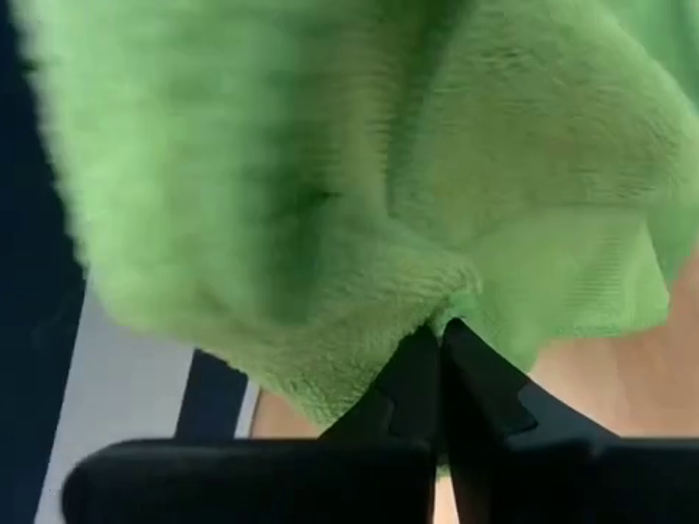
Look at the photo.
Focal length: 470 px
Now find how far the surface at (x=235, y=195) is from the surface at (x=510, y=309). 9.4 centimetres
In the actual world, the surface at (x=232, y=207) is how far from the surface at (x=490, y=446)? 6.7 centimetres
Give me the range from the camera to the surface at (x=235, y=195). 9.8 centimetres
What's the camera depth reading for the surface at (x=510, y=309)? 14.7 centimetres
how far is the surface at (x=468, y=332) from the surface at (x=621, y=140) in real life 7.8 centimetres
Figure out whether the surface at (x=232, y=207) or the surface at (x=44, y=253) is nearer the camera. the surface at (x=232, y=207)
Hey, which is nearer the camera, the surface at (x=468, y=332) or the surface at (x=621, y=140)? the surface at (x=468, y=332)
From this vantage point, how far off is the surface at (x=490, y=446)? 6.3 centimetres
